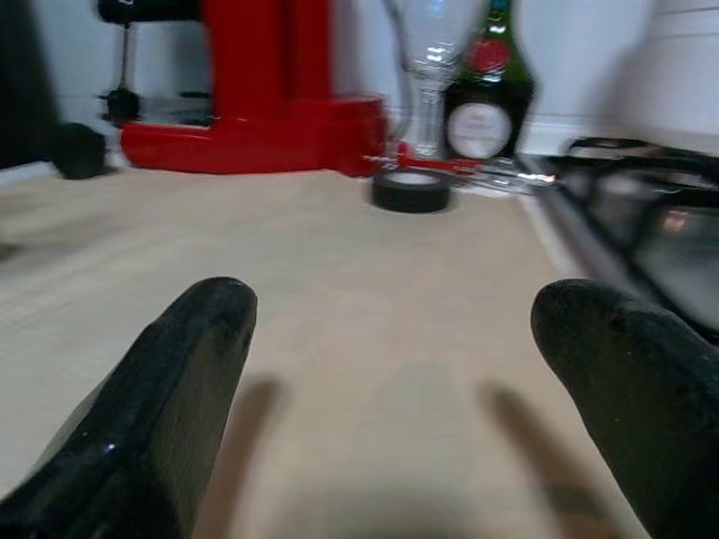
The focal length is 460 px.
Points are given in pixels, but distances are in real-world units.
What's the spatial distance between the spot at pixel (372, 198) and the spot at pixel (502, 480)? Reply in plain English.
Just about 24.1cm.
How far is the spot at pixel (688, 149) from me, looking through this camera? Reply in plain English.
That's 33.7cm.
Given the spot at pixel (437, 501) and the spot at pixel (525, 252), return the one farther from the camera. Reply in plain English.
The more distant is the spot at pixel (525, 252).
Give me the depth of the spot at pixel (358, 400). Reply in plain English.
Looks like 13.3cm.
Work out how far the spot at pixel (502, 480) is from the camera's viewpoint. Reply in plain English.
I'd say 10.8cm.
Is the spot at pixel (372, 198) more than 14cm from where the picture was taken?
yes
